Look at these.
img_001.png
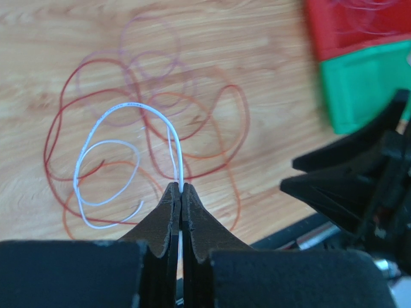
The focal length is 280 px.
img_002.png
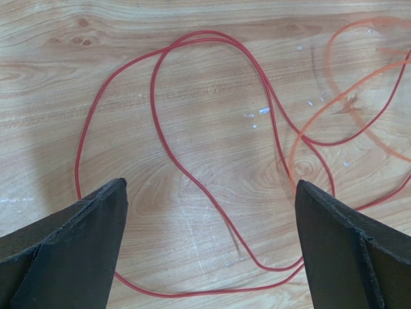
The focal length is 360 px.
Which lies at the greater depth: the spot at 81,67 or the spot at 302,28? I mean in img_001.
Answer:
the spot at 302,28
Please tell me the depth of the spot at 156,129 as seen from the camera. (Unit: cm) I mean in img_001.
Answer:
37.1 centimetres
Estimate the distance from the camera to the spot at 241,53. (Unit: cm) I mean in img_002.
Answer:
23.5 centimetres
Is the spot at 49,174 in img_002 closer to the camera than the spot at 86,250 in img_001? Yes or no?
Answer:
no
